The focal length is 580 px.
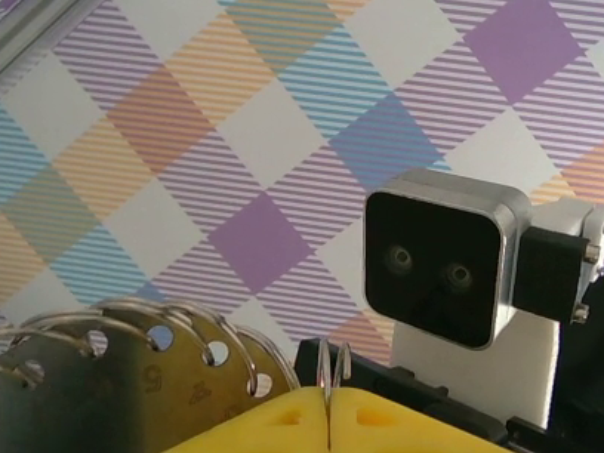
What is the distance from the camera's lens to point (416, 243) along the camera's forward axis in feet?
0.528

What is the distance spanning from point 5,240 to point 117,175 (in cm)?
16.4

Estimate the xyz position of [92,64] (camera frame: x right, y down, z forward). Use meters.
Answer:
(-0.227, -0.177, 0.632)

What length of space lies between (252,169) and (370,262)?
48.0 cm

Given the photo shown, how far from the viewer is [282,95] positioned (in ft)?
2.025

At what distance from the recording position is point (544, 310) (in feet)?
0.503

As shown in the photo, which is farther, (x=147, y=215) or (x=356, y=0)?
(x=147, y=215)

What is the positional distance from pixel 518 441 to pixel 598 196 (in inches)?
20.22

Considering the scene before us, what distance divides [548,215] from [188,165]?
53.2cm

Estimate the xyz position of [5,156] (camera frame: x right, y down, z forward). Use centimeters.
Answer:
(-33.8, -8.1, 67.0)

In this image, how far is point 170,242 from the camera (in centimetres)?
67.3

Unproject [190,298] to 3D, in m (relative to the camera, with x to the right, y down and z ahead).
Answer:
(-0.130, 0.083, 0.688)

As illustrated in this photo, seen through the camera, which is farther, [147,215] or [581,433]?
[147,215]

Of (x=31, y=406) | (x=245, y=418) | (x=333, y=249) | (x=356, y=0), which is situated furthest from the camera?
(x=333, y=249)

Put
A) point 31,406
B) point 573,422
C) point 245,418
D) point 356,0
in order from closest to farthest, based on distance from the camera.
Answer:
1. point 245,418
2. point 31,406
3. point 573,422
4. point 356,0

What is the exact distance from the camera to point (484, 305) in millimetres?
155

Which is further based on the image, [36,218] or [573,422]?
[36,218]

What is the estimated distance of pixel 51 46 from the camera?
0.632m

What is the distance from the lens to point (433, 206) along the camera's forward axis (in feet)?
0.504

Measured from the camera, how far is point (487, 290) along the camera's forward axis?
0.153m

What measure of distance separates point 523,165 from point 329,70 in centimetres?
22.8

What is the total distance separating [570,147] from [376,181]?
20.6 centimetres

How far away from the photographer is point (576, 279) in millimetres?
144
